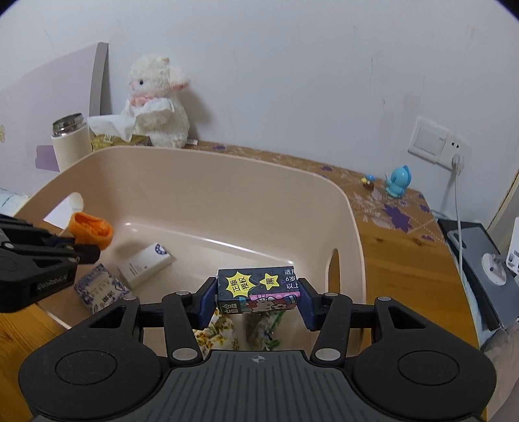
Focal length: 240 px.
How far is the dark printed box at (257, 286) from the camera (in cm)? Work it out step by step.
Real size ≈ 2.5 cm
Endpoints: (256, 268), (259, 312)
Apparent size = sqrt((259 - 256)^2 + (312 - 268)^2) = 44 px
Depth = focal length * real size / apparent size = 240 * 2.5 / 44 = 13.6 cm
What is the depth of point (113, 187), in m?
0.277
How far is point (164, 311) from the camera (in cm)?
8.0
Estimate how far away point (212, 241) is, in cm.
30.4
